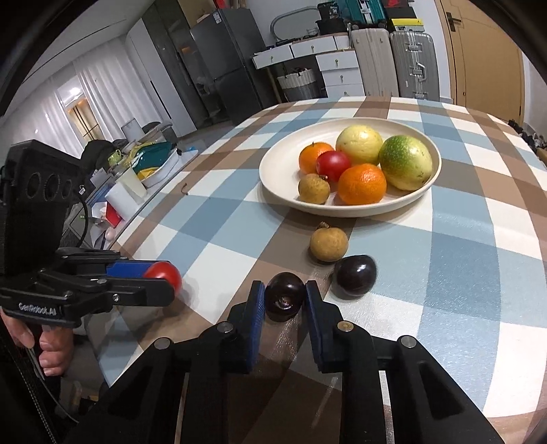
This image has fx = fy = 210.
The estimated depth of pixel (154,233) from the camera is 27 cm.
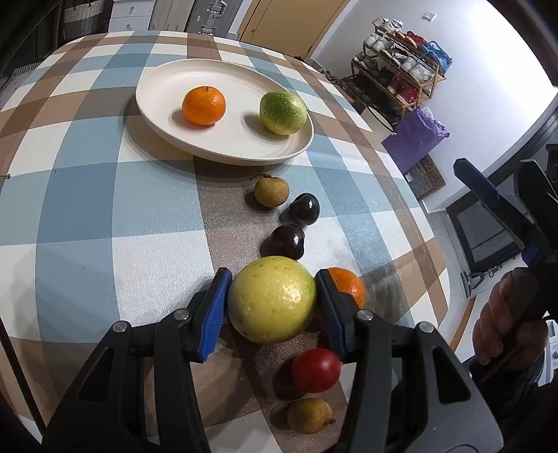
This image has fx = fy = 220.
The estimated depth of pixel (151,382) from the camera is 9 cm.
